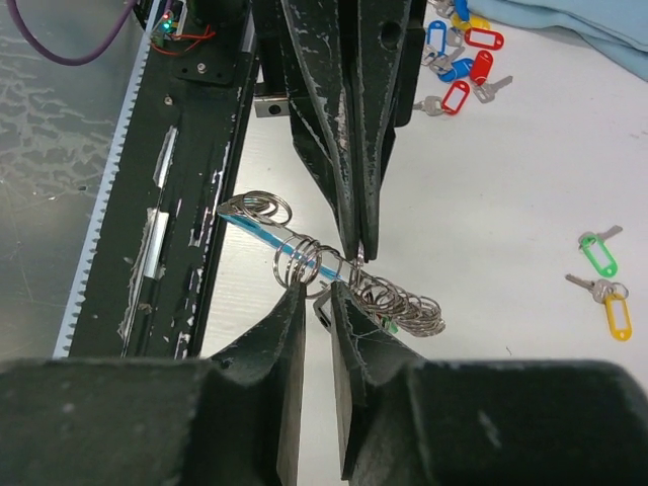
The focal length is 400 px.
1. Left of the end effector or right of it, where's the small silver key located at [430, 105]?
right
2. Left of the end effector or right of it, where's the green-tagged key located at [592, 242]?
right
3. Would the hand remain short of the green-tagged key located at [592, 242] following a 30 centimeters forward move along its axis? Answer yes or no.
no
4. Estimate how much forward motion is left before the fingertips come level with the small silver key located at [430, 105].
329 millimeters
